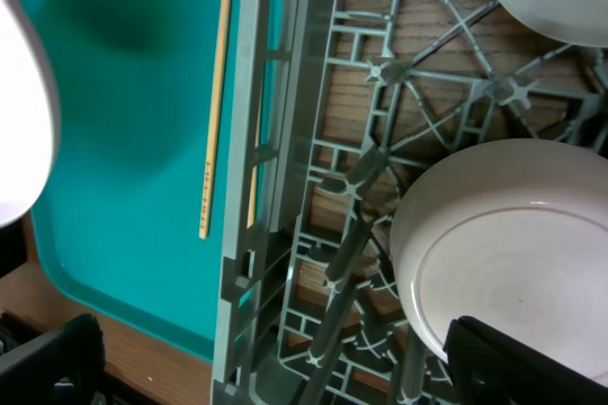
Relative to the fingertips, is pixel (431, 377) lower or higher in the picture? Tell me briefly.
In the picture, pixel (431, 377) appears lower than the fingertips.
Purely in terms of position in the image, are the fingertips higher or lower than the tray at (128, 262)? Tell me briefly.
The fingertips are lower in the image.
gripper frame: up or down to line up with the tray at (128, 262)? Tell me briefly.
Go down.
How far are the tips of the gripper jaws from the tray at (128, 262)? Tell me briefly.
339mm.
